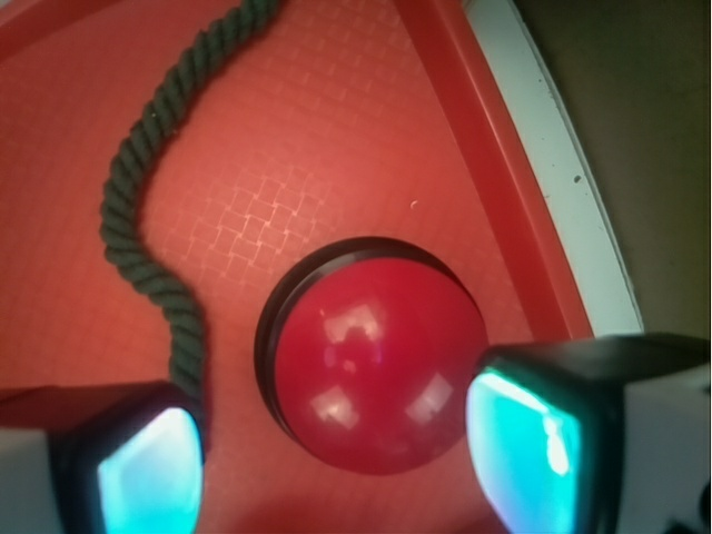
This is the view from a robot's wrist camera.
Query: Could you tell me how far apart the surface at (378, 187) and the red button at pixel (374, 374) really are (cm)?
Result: approximately 8 cm
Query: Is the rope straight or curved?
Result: Curved, in a wavy line
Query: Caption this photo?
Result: A gripper hovers over a red tray holding a domed red button and a dark green rope.
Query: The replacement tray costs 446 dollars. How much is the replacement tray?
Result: The replacement tray costs 446 dollars.
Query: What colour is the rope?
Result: The rope is dark green.
